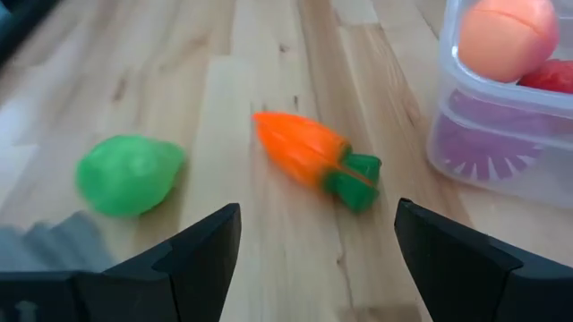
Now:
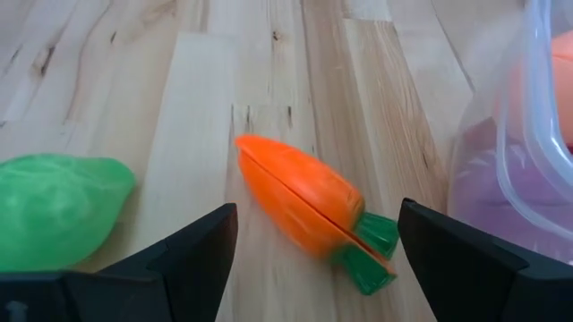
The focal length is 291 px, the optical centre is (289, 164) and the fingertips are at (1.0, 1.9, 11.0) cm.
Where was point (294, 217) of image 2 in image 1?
[297, 159]
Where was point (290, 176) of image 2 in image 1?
[293, 132]
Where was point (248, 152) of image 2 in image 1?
[265, 123]
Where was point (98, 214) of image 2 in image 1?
[161, 174]
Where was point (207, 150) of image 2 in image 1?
[234, 134]
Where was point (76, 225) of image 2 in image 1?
[148, 176]
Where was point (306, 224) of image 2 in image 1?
[305, 161]
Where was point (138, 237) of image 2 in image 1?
[187, 196]
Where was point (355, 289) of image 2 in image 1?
[353, 215]
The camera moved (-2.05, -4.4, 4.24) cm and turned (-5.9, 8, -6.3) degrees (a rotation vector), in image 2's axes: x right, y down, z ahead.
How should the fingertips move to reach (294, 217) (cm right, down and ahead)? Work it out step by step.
Match in image 1: (297, 159)
Lens distortion: small
With the camera's turn undone = (297, 159) rotated by (5.9, -8, 6.3) degrees = (258, 127)
Disparity in y = 127 - 217 = -90 px
Pixels from centre = 127 - 164 = -37 px
Depth = (focal length × move down - pixels from centre × move ahead) / disparity = (291 × (-4.4) - (-37) × 4.24) / (-90) = (-1280.4 - (-156.88)) / (-90) = -1123.52 / (-90) = 12.5 cm
Right of the camera = (x - centre x) × depth / focal length = (294 - 289) × 12.5 / 291 = 0.2 cm
Down from the camera = (y - centre y) × depth / focal length = (217 - 164) × 12.5 / 291 = 2.3 cm
From the fingertips = (right, down, depth) - fingertips = (0.2, 2.3, 12.5) - (1.0, 1.9, 11.0) = (-0.8, 0.4, 1.5) cm
If I closed now, would that point be between the fingertips? maybe
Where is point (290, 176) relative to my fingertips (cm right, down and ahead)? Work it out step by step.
Match in image 1: (293, 132)
Lens distortion: small
With the camera's turn undone = (293, 132) rotated by (5.9, -8, 6.3) degrees = (257, 99)
Disparity in y = 99 - 176 = -77 px
Pixels from centre = 99 - 164 = -65 px
Depth = (focal length × move down - pixels from centre × move ahead) / disparity = (291 × (-4.4) - (-65) × 4.24) / (-77) = (-1280.4 - (-275.6)) / (-77) = -1004.8 / (-77) = 13.0 cm
Right of the camera = (x - centre x) × depth / focal length = (290 - 289) × 13.0 / 291 = 0.0 cm
Down from the camera = (y - centre y) × depth / focal length = (176 - 164) × 13.0 / 291 = 0.5 cm
From the fingertips = (right, down, depth) - fingertips = (0.0, 0.5, 13.0) - (1.0, 1.9, 11.0) = (-1.0, -1.4, 2.0) cm
If I closed now, would that point be between the fingertips? no
